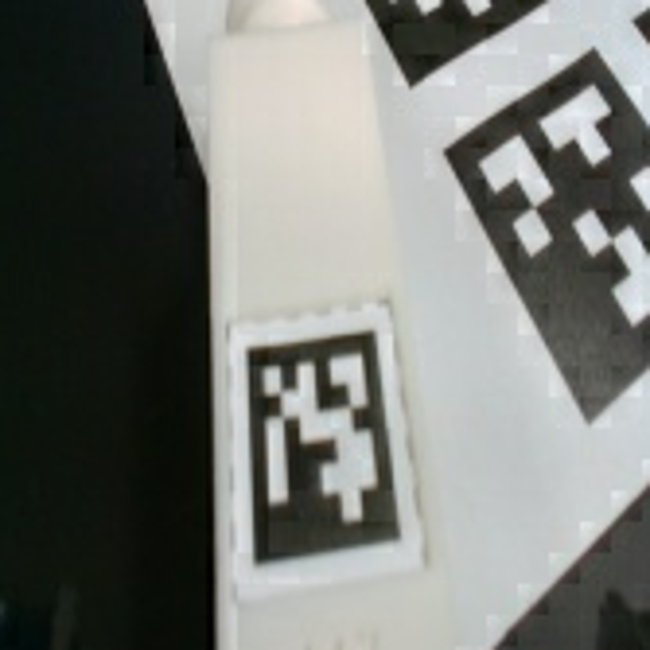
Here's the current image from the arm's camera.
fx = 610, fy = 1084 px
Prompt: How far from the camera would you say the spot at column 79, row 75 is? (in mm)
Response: 153 mm.

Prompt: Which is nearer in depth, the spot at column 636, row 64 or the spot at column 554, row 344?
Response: The spot at column 554, row 344.

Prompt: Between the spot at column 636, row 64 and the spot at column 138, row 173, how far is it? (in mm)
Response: 124 mm.

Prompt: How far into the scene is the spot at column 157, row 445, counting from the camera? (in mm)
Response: 119 mm.

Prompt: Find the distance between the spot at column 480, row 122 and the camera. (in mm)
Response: 150 mm.

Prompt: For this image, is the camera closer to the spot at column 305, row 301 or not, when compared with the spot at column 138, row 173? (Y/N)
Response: Y.

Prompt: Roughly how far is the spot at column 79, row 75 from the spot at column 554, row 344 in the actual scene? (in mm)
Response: 118 mm.

